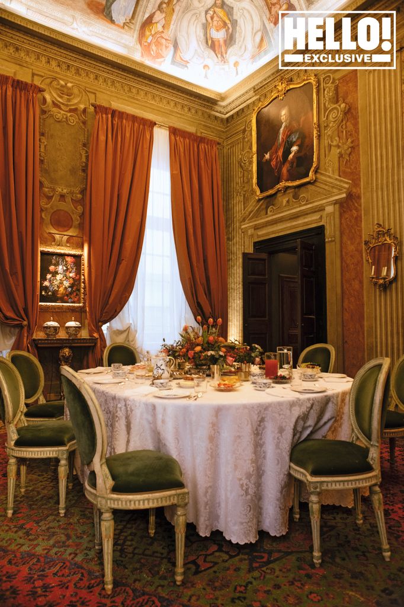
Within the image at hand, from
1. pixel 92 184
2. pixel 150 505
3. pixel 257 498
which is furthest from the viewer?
pixel 92 184

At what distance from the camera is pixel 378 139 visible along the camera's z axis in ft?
16.6

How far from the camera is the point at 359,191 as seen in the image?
5289 mm

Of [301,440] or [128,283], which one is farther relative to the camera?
[128,283]

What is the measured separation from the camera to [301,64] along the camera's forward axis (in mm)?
6180

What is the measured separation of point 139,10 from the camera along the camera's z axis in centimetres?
639

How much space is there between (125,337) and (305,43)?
506 centimetres

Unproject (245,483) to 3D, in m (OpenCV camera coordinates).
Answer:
(0.23, 0.95, 2.20)

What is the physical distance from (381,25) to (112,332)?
537 cm

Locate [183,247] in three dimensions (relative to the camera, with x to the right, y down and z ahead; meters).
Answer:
(-0.31, -0.94, 6.97)

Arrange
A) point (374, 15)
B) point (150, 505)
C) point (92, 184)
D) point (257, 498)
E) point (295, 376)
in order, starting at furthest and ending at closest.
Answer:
point (92, 184), point (374, 15), point (295, 376), point (257, 498), point (150, 505)

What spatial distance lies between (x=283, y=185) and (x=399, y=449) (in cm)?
407

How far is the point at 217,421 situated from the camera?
2.23 metres

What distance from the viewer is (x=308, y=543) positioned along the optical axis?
2211 millimetres

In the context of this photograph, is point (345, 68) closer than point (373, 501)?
No

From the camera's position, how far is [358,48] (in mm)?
5336

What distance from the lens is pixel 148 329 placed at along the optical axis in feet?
22.0

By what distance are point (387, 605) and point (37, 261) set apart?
17.1 ft

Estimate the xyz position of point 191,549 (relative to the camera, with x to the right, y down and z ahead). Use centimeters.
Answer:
(-5, 127, 215)

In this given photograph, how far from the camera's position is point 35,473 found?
3279mm

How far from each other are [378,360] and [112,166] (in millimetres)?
5269

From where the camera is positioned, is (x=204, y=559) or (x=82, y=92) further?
(x=82, y=92)

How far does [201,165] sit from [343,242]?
124 inches
